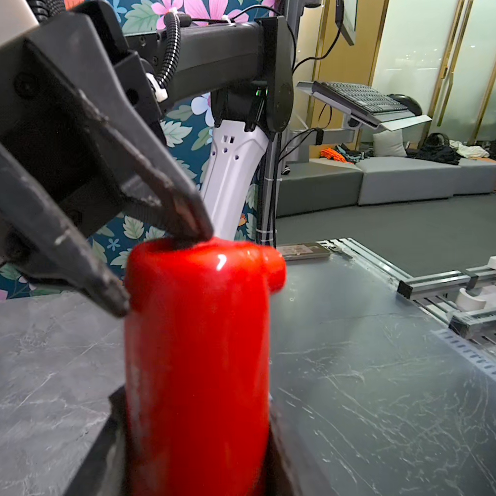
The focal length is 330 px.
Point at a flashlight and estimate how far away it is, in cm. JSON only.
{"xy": [198, 367], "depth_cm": 6.6}
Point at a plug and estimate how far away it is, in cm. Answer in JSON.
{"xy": [274, 265], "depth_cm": 7.9}
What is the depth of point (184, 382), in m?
0.066
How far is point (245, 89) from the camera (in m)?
0.396
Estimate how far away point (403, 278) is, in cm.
79.2
